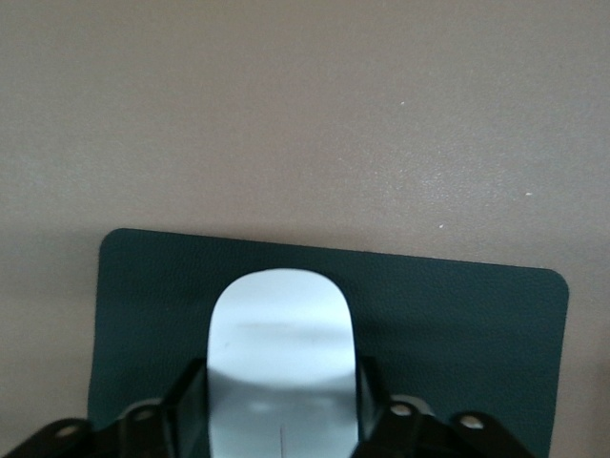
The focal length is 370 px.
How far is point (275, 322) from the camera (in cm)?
14.5
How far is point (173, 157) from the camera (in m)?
0.156
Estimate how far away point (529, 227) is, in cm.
15.3
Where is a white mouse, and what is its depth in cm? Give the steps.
Location: (282, 323)
Edges: (207, 363), (355, 363)
Size in pixels = 355 - 207 = 148 px
Actual size ~ 5.8 cm
Distance = focal length * actual size / size in pixels = 370 * 5.8 / 148 = 14.5 cm
